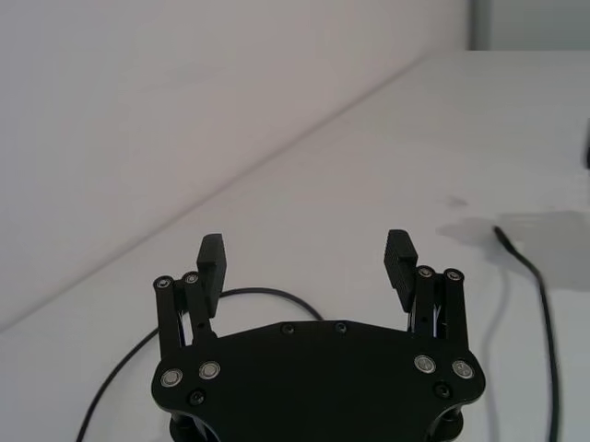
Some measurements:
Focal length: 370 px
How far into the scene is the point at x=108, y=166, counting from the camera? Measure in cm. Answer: ~43.1 cm.
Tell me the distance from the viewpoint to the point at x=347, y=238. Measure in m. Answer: ~0.395 m.
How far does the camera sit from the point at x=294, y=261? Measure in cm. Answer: ~38.9 cm.
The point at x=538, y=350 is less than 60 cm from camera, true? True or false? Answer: True.
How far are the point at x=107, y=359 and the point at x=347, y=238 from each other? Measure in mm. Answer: ~268 mm.
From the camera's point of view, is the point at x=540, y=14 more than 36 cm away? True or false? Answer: True.
